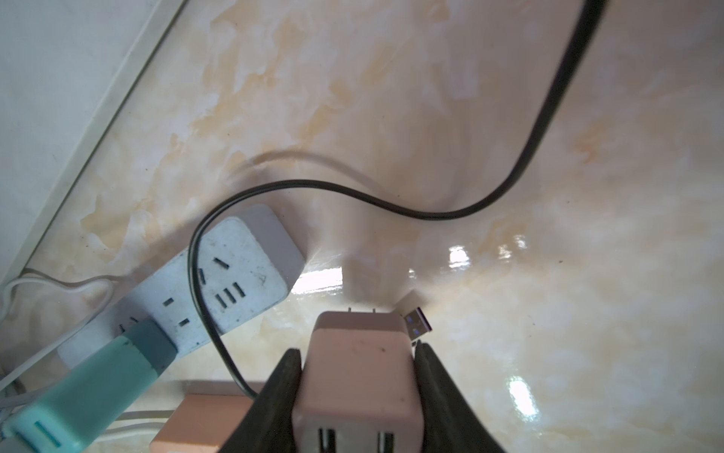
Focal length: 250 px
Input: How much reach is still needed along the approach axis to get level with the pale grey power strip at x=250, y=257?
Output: About 1.4 in, forward only.
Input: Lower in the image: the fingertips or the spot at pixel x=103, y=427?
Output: In the image, the spot at pixel x=103, y=427 appears lower than the fingertips.
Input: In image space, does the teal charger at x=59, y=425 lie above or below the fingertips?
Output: The teal charger at x=59, y=425 appears below the fingertips in the shot.
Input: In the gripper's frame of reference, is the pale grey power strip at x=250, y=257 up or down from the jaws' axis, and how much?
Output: It's 0.8 in up.
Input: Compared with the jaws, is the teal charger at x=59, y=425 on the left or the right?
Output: Going by the photo, left.
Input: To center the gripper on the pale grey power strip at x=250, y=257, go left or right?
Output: Should be left.
